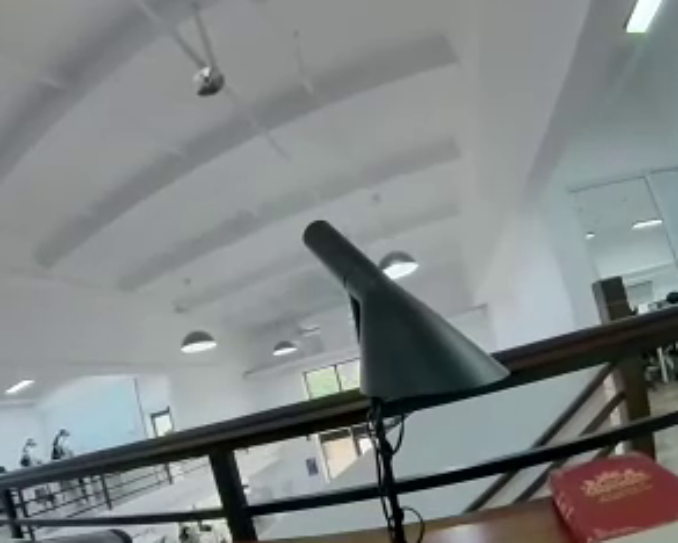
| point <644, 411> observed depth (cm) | 160 |
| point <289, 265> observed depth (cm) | 685 |
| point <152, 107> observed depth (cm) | 318 |
